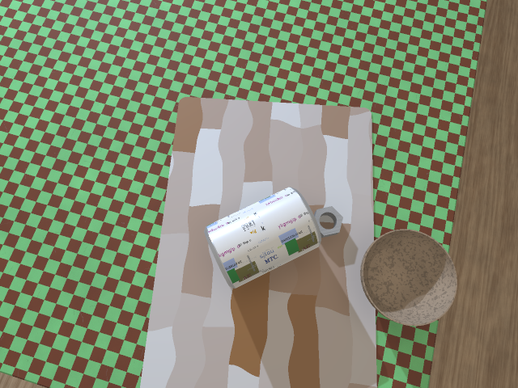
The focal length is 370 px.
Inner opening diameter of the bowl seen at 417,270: 9.9 centimetres
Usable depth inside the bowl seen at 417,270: 3.2 centimetres
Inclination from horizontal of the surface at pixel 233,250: 8°
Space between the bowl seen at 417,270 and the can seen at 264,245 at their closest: 5.0 centimetres
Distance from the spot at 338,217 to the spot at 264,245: 11.1 centimetres
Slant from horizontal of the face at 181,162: 0°
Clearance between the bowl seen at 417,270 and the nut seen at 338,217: 3.6 centimetres
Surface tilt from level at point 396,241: 52°
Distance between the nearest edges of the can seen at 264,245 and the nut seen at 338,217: 0.6 centimetres
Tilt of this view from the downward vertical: 16°
